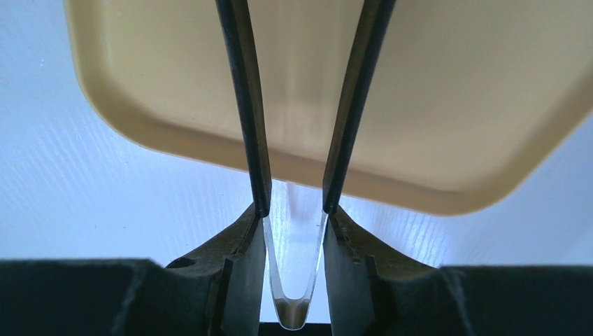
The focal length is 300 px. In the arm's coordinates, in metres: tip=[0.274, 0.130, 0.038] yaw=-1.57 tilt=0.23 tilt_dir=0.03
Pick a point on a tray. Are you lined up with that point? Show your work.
Tray: pixel (480, 97)
Where the gripper would land: (296, 172)
Error right in the image ≈ 0.091 m
Error up in the image ≈ 0.043 m
Image right, in the arm's axes = (cos(yaw), sin(yaw)) = (cos(-1.57), sin(-1.57)) = (0.001, -1.000)
Image up, in the arm's axes = (-sin(yaw), cos(yaw)) = (1.000, 0.001)
Move = error right * image right + error up * image up = 0.091 * (0.001, -1.000) + 0.043 * (1.000, 0.001) = (0.043, -0.091) m
Goal = tip + move = (0.274, 0.130) + (0.043, -0.091) = (0.317, 0.039) m
Length of the move = sqrt(0.043^2 + (-0.091)^2) = 0.101 m
Lined up (within 0.02 m)? 0.101 >= 0.02, so no
